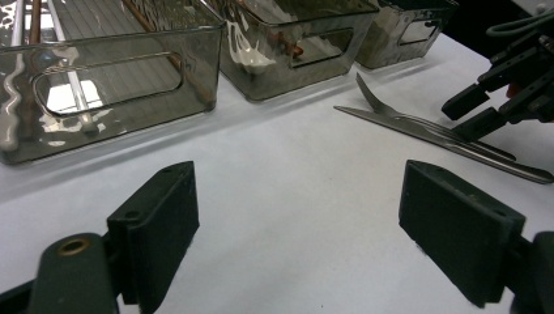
Q1. Is the spot at pixel <503, 264> nearer than 10 cm to the camera or not?
A1. Yes.

Q2. What depth does the camera see the spot at pixel <472, 270> at?
A2. Roughly 7 cm.

Q3. Does the camera see the spot at pixel <143, 102> from a shorter distance than the spot at pixel <417, 73>?
A3. Yes.

Q4. Distance from the spot at pixel <292, 245> to the spot at pixel <143, 102>?
A4. Roughly 14 cm.

Q5. The spot at pixel <292, 245> closer than the spot at pixel <174, 118>?
A5. Yes.

Q6. I need to know: is the spot at pixel <341, 261> over 40 cm from the camera?
A6. No.

